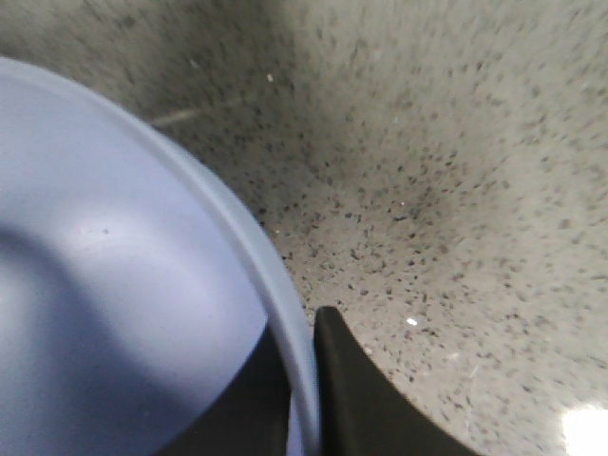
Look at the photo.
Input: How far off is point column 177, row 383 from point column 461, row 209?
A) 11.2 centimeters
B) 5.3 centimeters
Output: A) 11.2 centimeters
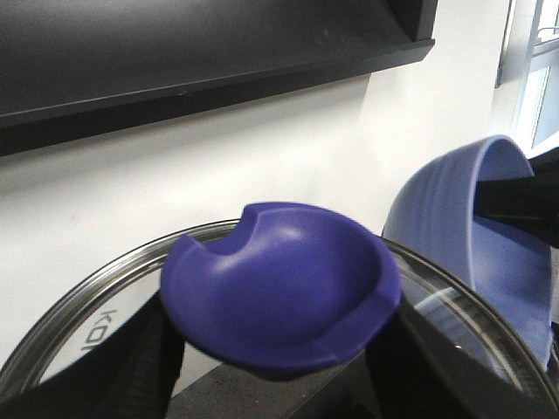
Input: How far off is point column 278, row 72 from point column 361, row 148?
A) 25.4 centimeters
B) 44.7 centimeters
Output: A) 25.4 centimeters
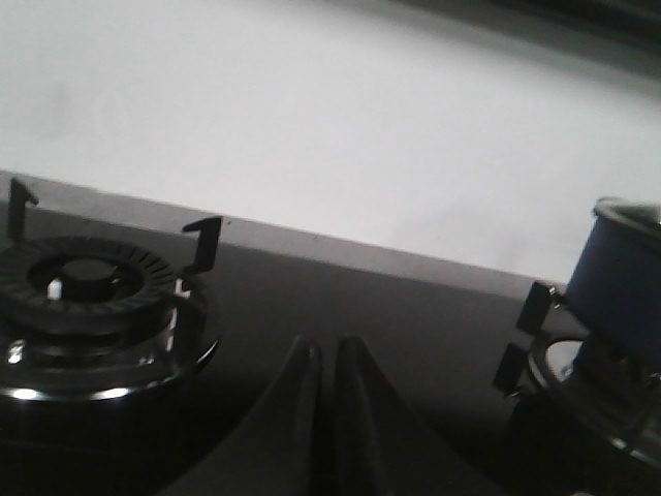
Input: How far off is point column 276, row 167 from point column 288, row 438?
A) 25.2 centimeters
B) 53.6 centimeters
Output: B) 53.6 centimeters
